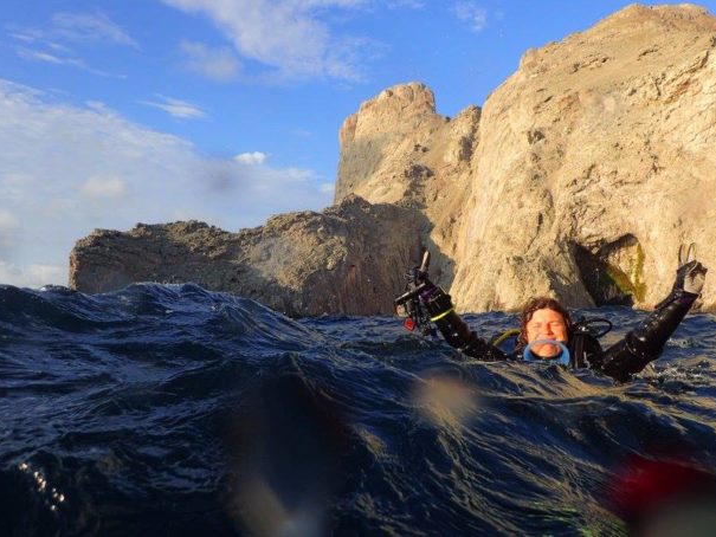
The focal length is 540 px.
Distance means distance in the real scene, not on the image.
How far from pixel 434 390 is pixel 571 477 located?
135cm

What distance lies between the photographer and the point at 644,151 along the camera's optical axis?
22872 millimetres

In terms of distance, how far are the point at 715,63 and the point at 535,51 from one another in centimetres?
1533

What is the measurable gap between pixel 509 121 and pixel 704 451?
30.6m

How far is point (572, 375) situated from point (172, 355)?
344cm

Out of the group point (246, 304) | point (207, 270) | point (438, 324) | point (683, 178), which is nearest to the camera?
point (438, 324)

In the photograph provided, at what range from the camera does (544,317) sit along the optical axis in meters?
5.38

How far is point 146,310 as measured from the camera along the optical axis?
6461 millimetres

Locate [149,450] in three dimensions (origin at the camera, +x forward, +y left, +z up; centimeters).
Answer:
(243, 93, -81)

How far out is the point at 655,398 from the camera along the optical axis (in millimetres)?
4304

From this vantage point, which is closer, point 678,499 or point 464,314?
point 678,499

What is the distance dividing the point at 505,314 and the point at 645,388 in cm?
1662

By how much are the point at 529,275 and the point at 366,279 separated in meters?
11.2

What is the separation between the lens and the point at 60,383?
348cm

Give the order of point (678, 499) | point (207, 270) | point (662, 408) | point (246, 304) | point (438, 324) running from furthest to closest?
point (207, 270), point (246, 304), point (438, 324), point (662, 408), point (678, 499)

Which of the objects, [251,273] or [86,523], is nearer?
[86,523]

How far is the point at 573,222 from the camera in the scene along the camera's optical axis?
2369cm

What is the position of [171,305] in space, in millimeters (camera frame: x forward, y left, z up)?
(7108, 2450, -489)

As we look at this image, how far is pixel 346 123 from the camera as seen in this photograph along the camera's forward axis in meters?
64.4

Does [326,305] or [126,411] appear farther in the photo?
[326,305]

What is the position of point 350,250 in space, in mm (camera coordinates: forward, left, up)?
(30573, 397, 1046)

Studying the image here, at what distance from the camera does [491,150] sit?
33170 millimetres

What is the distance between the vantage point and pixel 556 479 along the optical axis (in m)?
2.58
